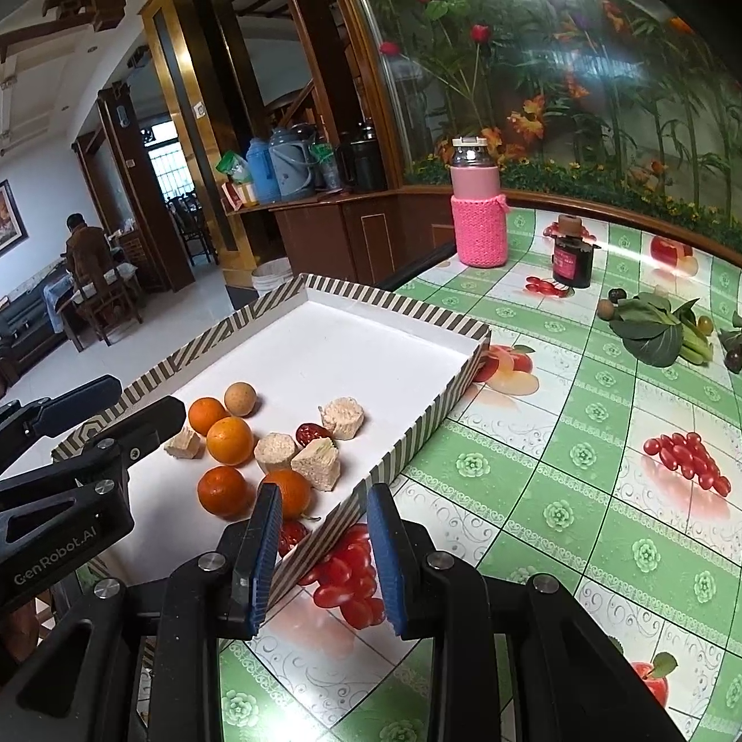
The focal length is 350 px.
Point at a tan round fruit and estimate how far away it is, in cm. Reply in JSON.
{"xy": [240, 398], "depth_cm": 27.1}
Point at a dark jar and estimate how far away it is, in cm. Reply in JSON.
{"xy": [573, 260], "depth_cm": 32.8}
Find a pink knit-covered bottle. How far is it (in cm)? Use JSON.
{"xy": [480, 229], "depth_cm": 39.1}
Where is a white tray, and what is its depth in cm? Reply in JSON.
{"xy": [373, 300], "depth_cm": 33.3}
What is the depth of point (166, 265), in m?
3.191
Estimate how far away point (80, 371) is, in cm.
247.8
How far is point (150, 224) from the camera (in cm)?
291.4
